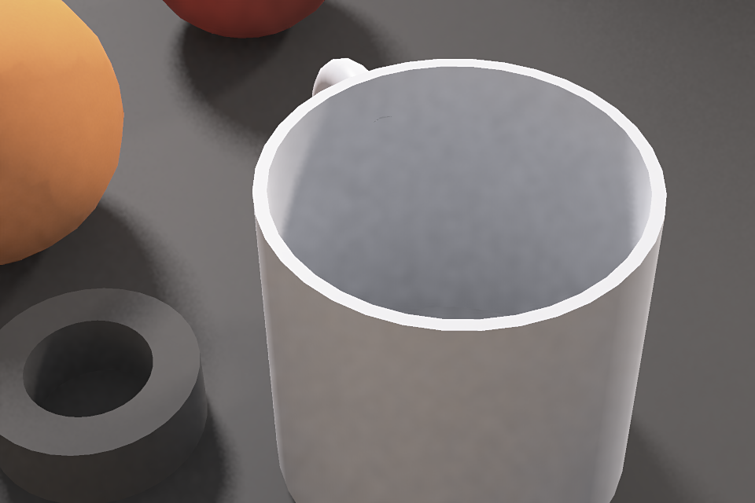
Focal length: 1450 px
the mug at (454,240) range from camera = 38 centimetres.
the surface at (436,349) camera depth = 28 centimetres.
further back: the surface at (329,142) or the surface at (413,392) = The surface at (329,142).
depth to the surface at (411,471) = 31 centimetres.
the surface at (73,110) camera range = 38 centimetres.
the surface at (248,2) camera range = 46 centimetres.
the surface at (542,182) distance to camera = 35 centimetres.
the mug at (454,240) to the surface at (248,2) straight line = 13 centimetres.
